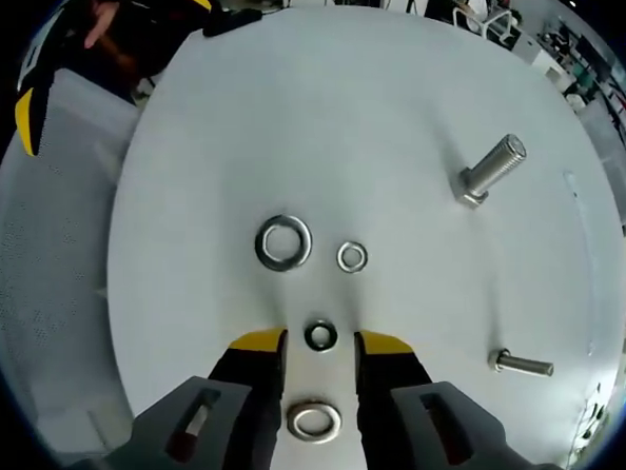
Which is farther out, point (392, 137) or the small washer at (321, 335)?
point (392, 137)
What's the spatial distance between the large washer at (314, 422) and the small washer at (321, 335)? In cm, please.
about 6.0 centimetres
What is the Euclidean distance between the large upright bolt at (488, 170) and point (398, 99)? In cm, please.
about 11.1 centimetres
Is the large washer at (314, 422) more than 5.6 centimetres from where the picture was taken? Answer yes or no.
yes
